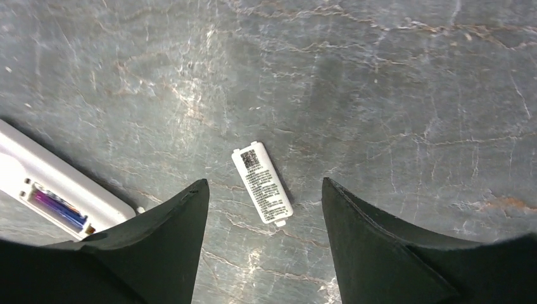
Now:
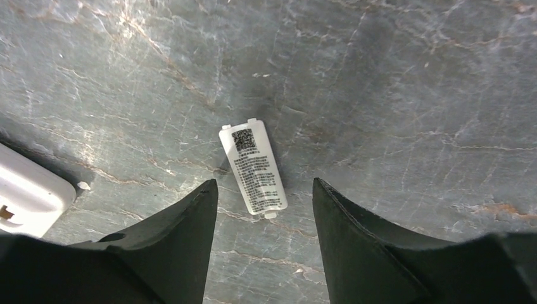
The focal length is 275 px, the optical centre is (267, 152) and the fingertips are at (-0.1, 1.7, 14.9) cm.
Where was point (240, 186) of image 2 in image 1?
[253, 198]
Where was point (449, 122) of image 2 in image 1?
[414, 123]
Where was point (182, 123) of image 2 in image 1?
[205, 151]
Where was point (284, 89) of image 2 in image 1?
[273, 116]
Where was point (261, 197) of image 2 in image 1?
[270, 206]
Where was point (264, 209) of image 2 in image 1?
[274, 218]
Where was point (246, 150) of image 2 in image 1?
[253, 167]
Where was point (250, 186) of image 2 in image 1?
[260, 197]
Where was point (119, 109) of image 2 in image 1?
[163, 146]
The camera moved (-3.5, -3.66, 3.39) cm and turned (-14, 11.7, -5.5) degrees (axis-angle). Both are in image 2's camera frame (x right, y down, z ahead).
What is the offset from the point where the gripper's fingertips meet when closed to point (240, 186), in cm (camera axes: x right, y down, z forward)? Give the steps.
Match in image 1: (253, 198)
Lens distortion: small
Corrected for the turn = (253, 198) rotated by (14, -11.7, 5.5) degrees = (194, 126)
Disparity in y = 126 − 186 = -60 px
Pixels from centre = 126 − 152 = -26 px
Depth = (focal length × move down − pixels from centre × move ahead) / disparity = (275 × (-3.66) − (-26) × 3.39) / (-60) = (-1006.5 − (-88.14)) / (-60) = -918.36 / (-60) = 15.3 cm
Right of the camera = (x − centre x) × depth / focal length = (240 − 267) × 15.3 / 275 = -1.5 cm
Down from the camera = (y − centre y) × depth / focal length = (186 − 152) × 15.3 / 275 = 1.9 cm
From the fingertips = (right, down, depth) − fingertips = (-1.5, 1.9, 15.3) − (-0.1, 1.7, 14.9) = (-1.4, 0.2, 0.4) cm
Between the fingers? yes
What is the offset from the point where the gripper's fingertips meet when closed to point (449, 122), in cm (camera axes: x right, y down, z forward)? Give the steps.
Match in image 1: (414, 123)
Lens distortion: small
Corrected for the turn = (414, 123) rotated by (14, -11.7, 5.5) degrees = (358, 69)
Disparity in x = 358 − 449 = -91 px
Pixels from centre = 358 − 267 = 91 px
Depth = (focal length × move right − pixels from centre × move ahead) / disparity = (275 × (-3.5) − 91 × 3.39) / (-91) = (-962.5 − 308.49) / (-91) = -1270.99 / (-91) = 14.0 cm
Right of the camera = (x − centre x) × depth / focal length = (449 − 267) × 14.0 / 275 = 9.3 cm
Down from the camera = (y − centre y) × depth / focal length = (122 − 152) × 14.0 / 275 = -1.5 cm
From the fingertips = (right, down, depth) − fingertips = (9.3, -1.5, 14.0) − (-0.1, 1.7, 14.9) = (9.4, -3.2, -0.9) cm
Between the fingers? no
